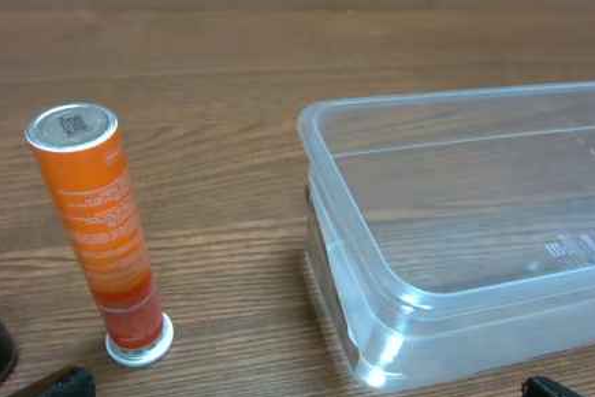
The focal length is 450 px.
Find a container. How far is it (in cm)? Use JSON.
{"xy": [527, 208], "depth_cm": 34.3}
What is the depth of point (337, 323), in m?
0.24
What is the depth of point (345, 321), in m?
0.21
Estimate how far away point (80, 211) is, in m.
0.15
